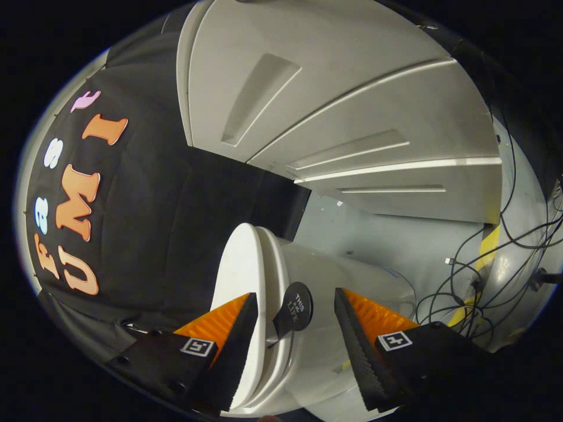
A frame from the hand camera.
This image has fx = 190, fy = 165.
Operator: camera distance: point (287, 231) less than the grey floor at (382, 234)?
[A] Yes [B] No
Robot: [B] No
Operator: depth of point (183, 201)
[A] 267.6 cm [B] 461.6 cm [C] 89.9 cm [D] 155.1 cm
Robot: [C] 89.9 cm
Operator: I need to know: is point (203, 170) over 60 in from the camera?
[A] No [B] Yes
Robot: [A] No
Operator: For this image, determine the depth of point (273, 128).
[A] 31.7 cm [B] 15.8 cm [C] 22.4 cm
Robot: [C] 22.4 cm
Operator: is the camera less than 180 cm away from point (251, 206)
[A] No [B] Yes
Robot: [B] Yes
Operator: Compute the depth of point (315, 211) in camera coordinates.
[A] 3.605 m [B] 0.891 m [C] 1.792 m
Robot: [B] 0.891 m
